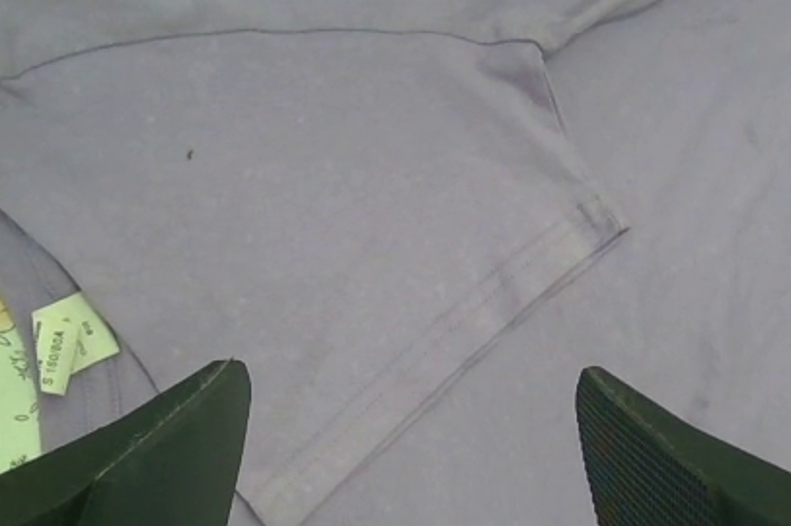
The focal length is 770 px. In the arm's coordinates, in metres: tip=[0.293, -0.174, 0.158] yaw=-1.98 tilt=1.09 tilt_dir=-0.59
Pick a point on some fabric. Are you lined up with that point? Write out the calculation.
Fabric: pixel (141, 125)
Going straight down, the gripper lands at: (291, 404)
Error right in the image ~ -0.058 m
Error up in the image ~ 0.098 m
Image right, in the arm's axes = (cos(yaw), sin(yaw)) = (cos(-1.98), sin(-1.98)) = (-0.398, -0.917)
Image up, in the arm's axes = (-sin(yaw), cos(yaw)) = (0.917, -0.398)
Move = error right * image right + error up * image up = -0.058 * (-0.398, -0.917) + 0.098 * (0.917, -0.398) = (0.113, 0.014) m
Goal = tip + move = (0.293, -0.174) + (0.113, 0.014) = (0.406, -0.160) m
Length of the move = sqrt(0.113**2 + 0.014**2) = 0.114 m
Lined up (within 0.02 m)? 0.114 >= 0.02, so no
